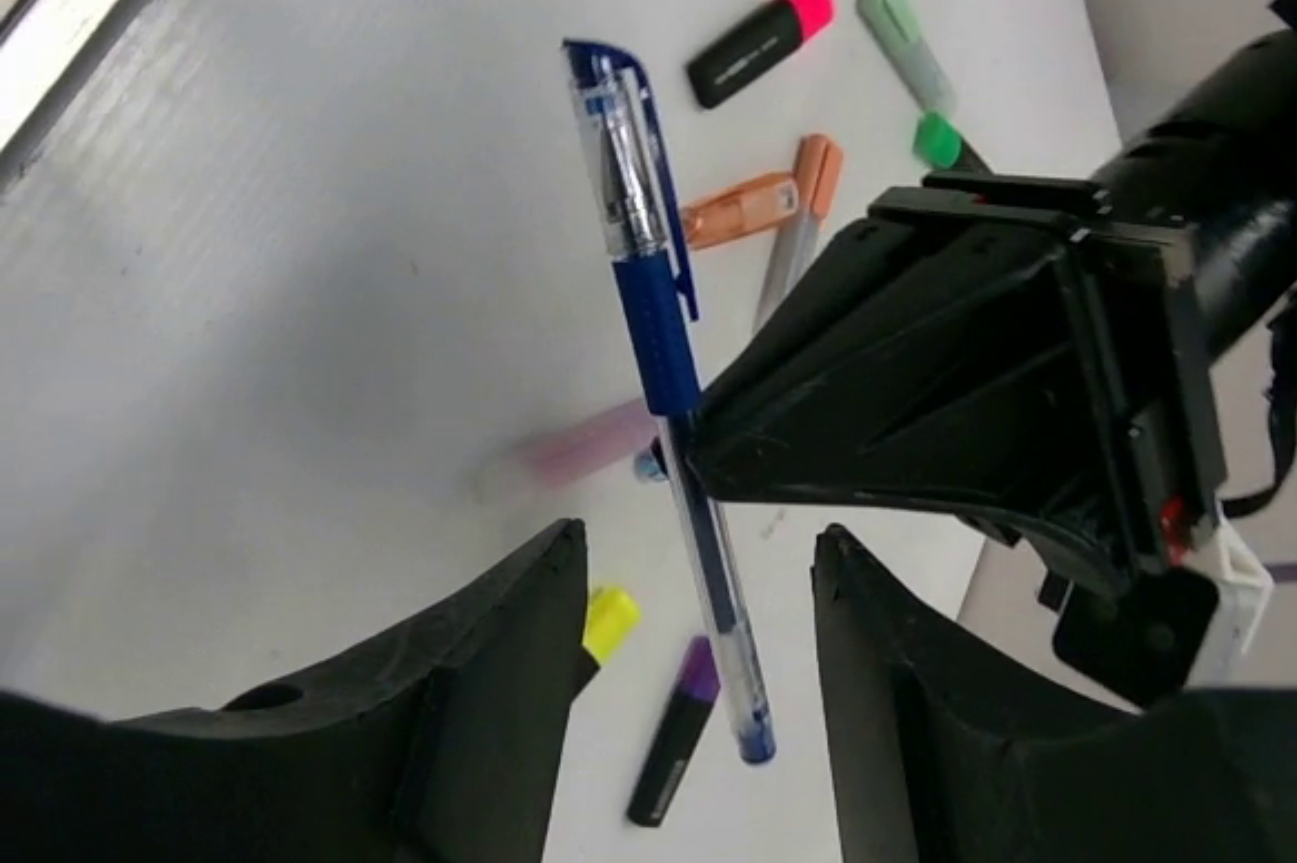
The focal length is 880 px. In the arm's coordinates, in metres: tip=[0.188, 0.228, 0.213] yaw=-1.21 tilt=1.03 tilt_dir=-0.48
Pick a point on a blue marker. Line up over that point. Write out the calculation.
Blue marker: at (615, 112)
Spot straight below the gripper: (212, 383)
Offset right in the picture ≈ 0.001 m
Offset up in the picture ≈ 0.071 m
Picture right, in the arm's axes = (cos(yaw), sin(yaw)) = (cos(-1.21), sin(-1.21)) = (0.353, -0.936)
Picture up, in the arm's axes = (-sin(yaw), cos(yaw)) = (0.936, 0.353)
Move = offset right × picture right + offset up × picture up = 0.001 × (0.353, -0.936) + 0.071 × (0.936, 0.353) = (0.067, 0.024) m
New position = tip + move = (0.188, 0.228) + (0.067, 0.024) = (0.255, 0.252) m
Length of the move = √(0.067² + 0.024²) = 0.071 m
Lined up before the move (within 0.02 m)? 0.071 ≥ 0.02, so no
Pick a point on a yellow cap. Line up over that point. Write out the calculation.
Yellow cap: at (615, 612)
Spot straight below the gripper: (212, 383)
Offset right in the picture ≈ 0.151 m
Offset up in the picture ≈ -0.133 m
Picture right, in the arm's axes = (cos(yaw), sin(yaw)) = (cos(-1.21), sin(-1.21)) = (0.353, -0.936)
Picture up, in the arm's axes = (-sin(yaw), cos(yaw)) = (0.936, 0.353)
Move = offset right × picture right + offset up × picture up = 0.151 × (0.353, -0.936) + (-0.133) × (0.936, 0.353) = (-0.071, -0.188) m
New position = tip + move = (0.188, 0.228) + (-0.071, -0.188) = (0.117, 0.040) m
Length of the move = √((-0.071)² + (-0.188)²) = 0.201 m
Lined up before the move (within 0.02 m)? 0.201 ≥ 0.02, so no
